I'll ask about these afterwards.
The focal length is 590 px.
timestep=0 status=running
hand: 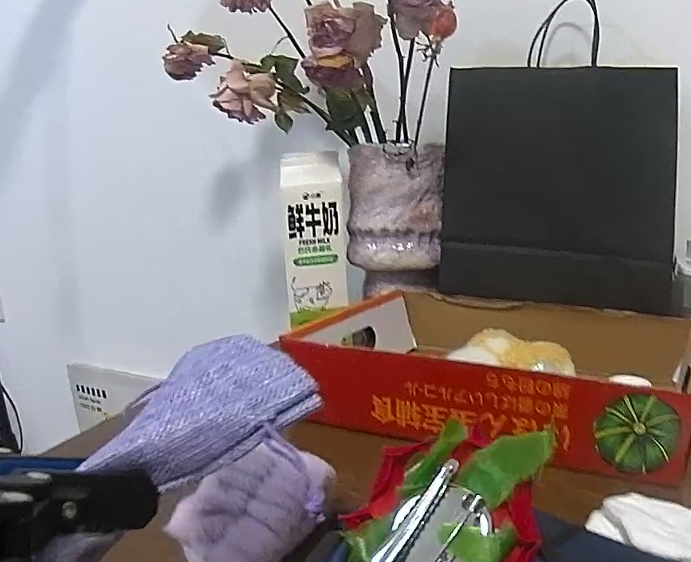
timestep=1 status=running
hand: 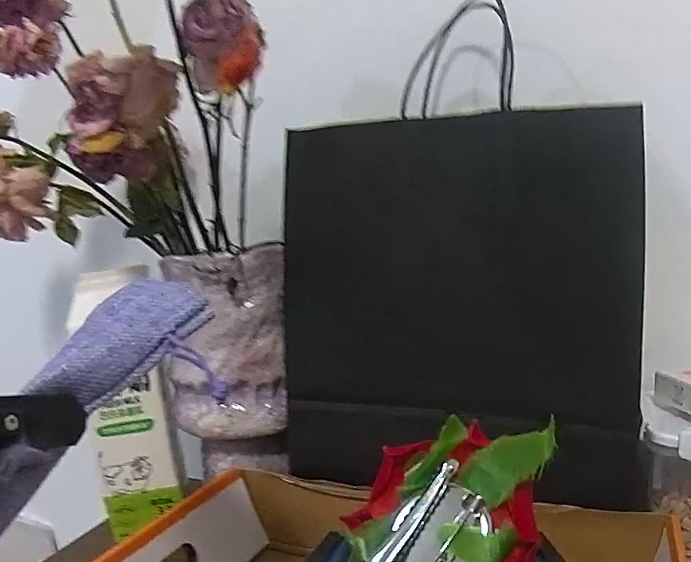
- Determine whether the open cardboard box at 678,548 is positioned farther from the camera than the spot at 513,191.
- No
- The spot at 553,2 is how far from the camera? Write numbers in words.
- Forty-three centimetres
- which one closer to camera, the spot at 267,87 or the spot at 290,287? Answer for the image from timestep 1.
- The spot at 290,287
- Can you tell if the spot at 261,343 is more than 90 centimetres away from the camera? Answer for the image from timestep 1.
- No
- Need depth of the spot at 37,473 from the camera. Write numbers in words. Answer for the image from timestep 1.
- Eighteen centimetres
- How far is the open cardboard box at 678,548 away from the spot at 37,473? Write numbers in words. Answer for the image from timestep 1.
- Thirty-two centimetres
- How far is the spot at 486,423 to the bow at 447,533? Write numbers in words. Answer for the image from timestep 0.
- Twenty-nine centimetres
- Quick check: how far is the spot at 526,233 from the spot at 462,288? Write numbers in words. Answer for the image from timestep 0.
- Nine centimetres
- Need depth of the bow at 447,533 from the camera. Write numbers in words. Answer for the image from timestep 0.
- Twelve centimetres
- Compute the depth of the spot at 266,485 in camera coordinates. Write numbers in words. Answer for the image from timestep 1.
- Forty-four centimetres
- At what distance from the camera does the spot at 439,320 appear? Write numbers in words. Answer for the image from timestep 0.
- Sixty-five centimetres
